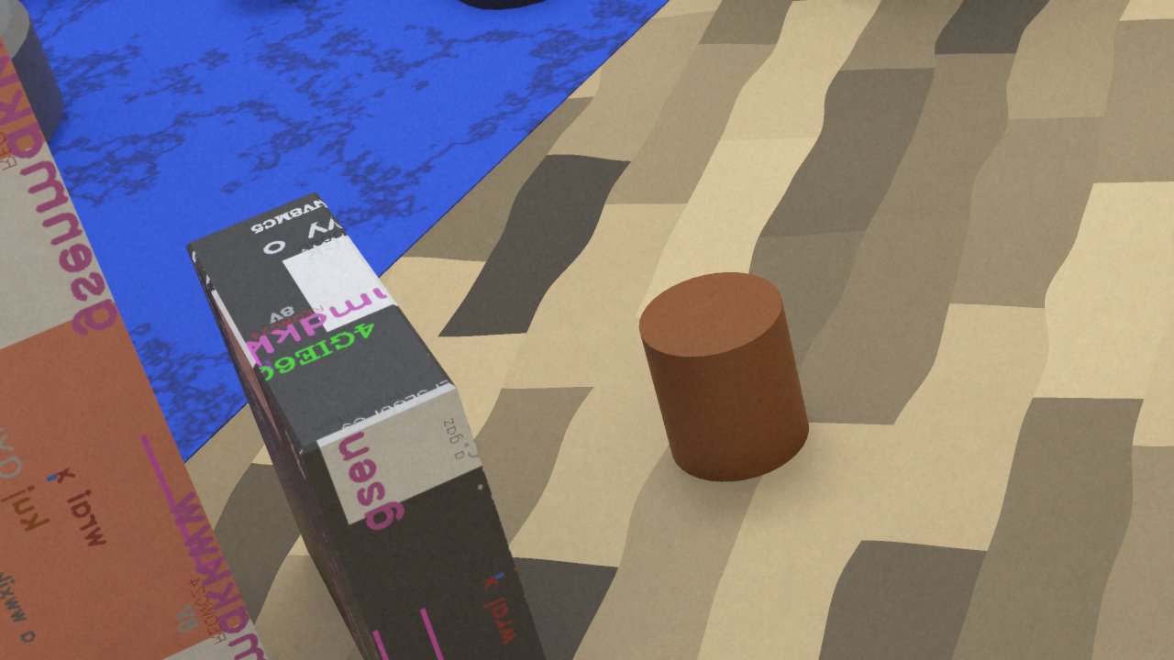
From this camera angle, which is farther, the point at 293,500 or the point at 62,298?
the point at 293,500

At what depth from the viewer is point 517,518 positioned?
0.40 meters

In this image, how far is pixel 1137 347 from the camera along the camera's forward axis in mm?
400

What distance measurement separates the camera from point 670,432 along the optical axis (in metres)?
0.40

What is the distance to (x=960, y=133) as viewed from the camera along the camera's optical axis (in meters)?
0.48

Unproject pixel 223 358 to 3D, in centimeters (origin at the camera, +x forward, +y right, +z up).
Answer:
(47.4, -8.4, -0.7)

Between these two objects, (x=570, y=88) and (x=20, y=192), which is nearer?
(x=20, y=192)

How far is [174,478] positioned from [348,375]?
0.103 ft

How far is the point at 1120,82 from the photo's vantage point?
0.48 metres

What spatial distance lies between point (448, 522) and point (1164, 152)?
21.1 centimetres

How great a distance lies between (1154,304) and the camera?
16.14 inches

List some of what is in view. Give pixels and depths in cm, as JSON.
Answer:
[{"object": "box", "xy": [365, 441], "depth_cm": 30.9}]

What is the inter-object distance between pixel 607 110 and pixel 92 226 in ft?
0.46

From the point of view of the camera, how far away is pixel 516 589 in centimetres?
33.3

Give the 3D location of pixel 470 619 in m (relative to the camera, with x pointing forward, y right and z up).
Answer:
(0.332, -0.019, -0.047)

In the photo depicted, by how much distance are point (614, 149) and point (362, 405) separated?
0.21 metres

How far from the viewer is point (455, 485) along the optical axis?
319mm

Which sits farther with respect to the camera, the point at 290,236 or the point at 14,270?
the point at 290,236
